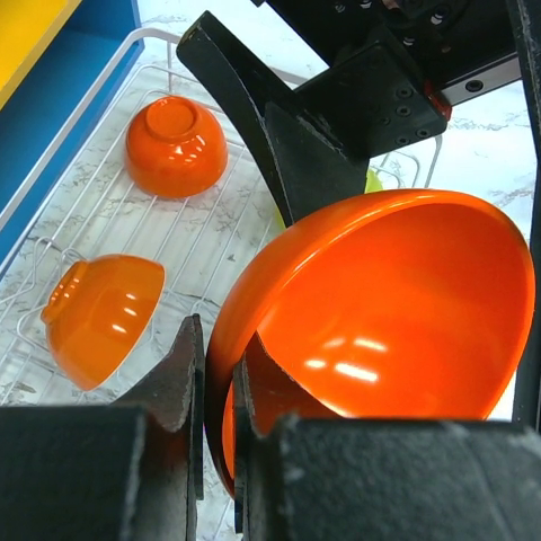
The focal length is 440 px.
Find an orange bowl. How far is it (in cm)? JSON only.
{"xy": [177, 152], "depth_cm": 42.3}
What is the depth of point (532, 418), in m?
0.411
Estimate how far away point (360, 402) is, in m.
0.173
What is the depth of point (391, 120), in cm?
18.3
